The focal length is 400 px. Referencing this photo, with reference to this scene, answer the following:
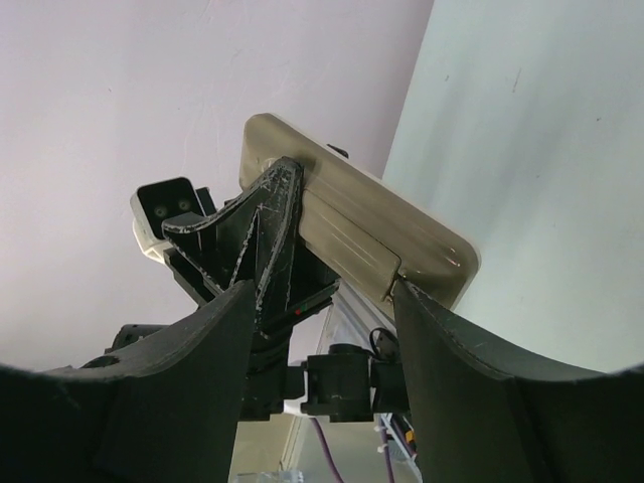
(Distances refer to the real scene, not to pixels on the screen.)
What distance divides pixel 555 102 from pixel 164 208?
377 mm

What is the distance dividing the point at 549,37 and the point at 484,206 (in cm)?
18.5

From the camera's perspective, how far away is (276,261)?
0.623 feet

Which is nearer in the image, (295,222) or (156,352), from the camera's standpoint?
(156,352)

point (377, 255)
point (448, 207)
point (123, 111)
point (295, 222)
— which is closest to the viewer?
point (377, 255)

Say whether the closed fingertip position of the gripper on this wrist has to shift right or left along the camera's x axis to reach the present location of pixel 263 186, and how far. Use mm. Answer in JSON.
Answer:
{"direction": "left", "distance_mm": 29}

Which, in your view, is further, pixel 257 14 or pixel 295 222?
pixel 257 14

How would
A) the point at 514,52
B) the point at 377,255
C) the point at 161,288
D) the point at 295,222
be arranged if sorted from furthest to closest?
the point at 161,288 → the point at 514,52 → the point at 295,222 → the point at 377,255

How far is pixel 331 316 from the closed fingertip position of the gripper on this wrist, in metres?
0.66

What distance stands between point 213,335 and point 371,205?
85 mm

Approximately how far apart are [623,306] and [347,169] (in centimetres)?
27.4

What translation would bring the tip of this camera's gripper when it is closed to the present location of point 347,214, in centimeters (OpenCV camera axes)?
(1.0, -2.9, 1.7)

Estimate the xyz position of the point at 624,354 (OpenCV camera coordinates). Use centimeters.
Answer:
(22.8, 8.4, 29.7)

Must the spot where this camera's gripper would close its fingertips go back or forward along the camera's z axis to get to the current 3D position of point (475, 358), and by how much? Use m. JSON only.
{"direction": "back", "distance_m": 0.073}

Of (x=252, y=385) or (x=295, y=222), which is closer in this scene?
(x=295, y=222)

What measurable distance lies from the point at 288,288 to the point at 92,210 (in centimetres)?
54.5

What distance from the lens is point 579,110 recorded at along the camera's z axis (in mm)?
361

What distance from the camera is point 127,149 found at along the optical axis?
1.970ft

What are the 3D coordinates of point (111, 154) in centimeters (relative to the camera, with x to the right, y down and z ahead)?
(-32.9, -13.7, 59.6)

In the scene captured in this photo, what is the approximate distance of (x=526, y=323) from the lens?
0.38m

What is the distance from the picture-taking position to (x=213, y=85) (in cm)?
60.8

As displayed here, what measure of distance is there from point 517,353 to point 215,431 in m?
0.07

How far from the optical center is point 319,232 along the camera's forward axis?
0.18 meters

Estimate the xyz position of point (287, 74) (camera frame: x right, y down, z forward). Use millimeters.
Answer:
(-64, -274, 634)

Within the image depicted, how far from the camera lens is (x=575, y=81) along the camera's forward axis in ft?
1.21

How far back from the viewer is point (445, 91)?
555 millimetres

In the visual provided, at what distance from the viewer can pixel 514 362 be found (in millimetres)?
73
